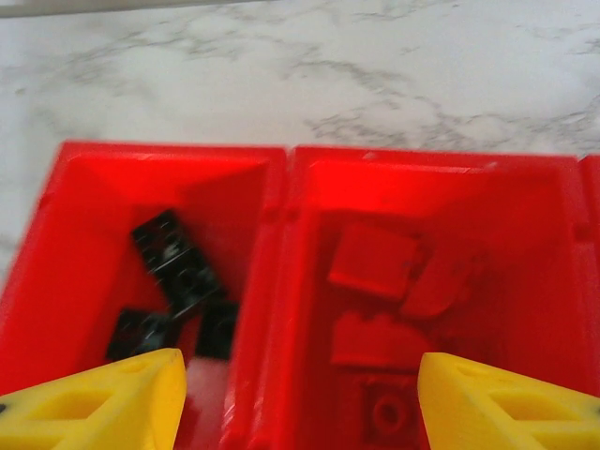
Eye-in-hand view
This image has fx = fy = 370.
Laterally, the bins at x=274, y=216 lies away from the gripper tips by 1.2 cm left.
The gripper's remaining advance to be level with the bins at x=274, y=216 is 7.4 cm.
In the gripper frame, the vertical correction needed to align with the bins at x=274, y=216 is 1.1 cm up.
